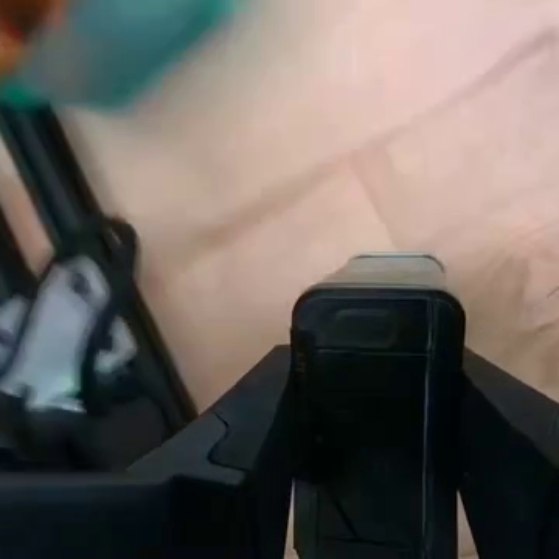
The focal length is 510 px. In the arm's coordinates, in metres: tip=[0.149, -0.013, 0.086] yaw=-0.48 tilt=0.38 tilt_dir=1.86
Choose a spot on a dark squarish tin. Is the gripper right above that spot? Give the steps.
Dark squarish tin: at (374, 387)
Going straight down, the gripper lands at: (360, 371)
Gap right in the image ≈ 0.007 m
Gap up in the image ≈ 0.002 m
Image right, in the arm's axes = (cos(yaw), sin(yaw)) = (cos(-0.48), sin(-0.48)) = (0.887, -0.462)
Image up, in the arm's axes = (-sin(yaw), cos(yaw)) = (0.462, 0.887)
Move = gap right * image right + gap up * image up = 0.007 * (0.887, -0.462) + 0.002 * (0.462, 0.887) = (0.007, -0.001) m
New position = tip + move = (0.149, -0.013) + (0.007, -0.001) = (0.156, -0.014) m
Distance to move = sqrt(0.007^2 + (-0.001)^2) = 0.007 m
Lined up (within 0.02 m)? 0.007 < 0.02, so yes
